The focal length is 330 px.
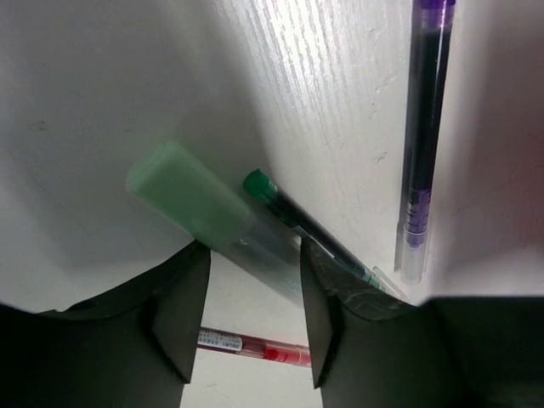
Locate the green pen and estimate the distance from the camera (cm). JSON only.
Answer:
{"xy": [297, 223], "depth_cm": 14.9}

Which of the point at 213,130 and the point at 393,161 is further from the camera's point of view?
the point at 393,161

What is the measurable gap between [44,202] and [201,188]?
0.058 m

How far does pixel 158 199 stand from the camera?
0.397 feet

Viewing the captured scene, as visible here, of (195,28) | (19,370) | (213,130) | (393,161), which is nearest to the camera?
(19,370)

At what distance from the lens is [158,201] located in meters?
0.122

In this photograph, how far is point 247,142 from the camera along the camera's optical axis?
0.407 ft

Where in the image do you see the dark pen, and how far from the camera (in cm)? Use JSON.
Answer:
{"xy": [421, 144], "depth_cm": 13.3}

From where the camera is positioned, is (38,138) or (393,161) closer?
(38,138)

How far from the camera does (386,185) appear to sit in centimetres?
15.0

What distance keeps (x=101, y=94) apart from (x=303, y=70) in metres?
0.065

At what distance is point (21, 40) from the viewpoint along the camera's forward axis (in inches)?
3.61

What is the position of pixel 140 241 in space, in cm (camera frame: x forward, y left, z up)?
(14.2, 5.3, -1.5)

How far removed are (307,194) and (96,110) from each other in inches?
3.37

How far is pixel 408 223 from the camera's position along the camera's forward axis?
0.532ft

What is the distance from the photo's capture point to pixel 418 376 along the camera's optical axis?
4.0cm

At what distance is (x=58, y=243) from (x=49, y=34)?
8.0cm

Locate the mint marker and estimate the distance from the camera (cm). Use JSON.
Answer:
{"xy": [191, 200], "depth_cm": 12.3}

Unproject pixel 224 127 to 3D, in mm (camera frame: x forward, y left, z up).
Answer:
(119, 15, 28)

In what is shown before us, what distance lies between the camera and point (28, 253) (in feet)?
0.441
